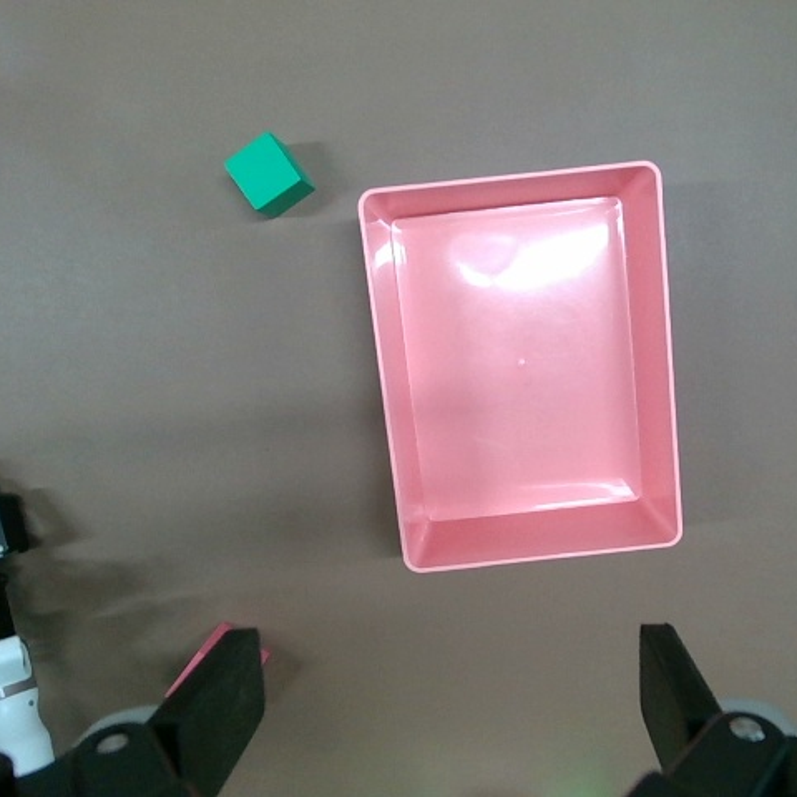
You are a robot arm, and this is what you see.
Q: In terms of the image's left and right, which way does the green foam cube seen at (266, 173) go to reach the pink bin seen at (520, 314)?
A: Right
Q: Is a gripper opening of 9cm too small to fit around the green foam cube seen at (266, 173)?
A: No
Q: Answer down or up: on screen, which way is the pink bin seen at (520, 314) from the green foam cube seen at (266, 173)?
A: Down
